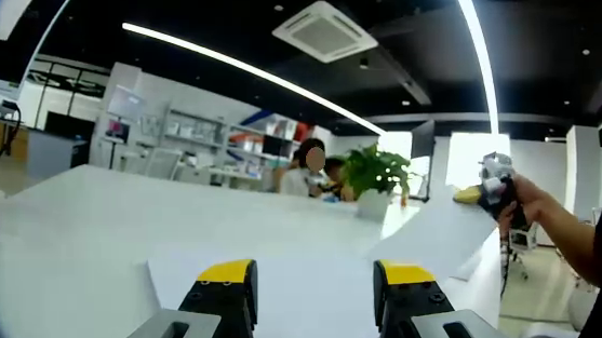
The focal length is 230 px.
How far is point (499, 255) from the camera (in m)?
0.433
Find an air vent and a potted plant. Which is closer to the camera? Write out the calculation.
Air vent: pixel (319, 31), depth ≈ 227.4 cm
Potted plant: pixel (372, 172), depth ≈ 90.7 cm
Compare the depths: 90.7 < 227.4
Closer: potted plant
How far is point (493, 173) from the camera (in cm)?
33.6
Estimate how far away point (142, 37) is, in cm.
277.4
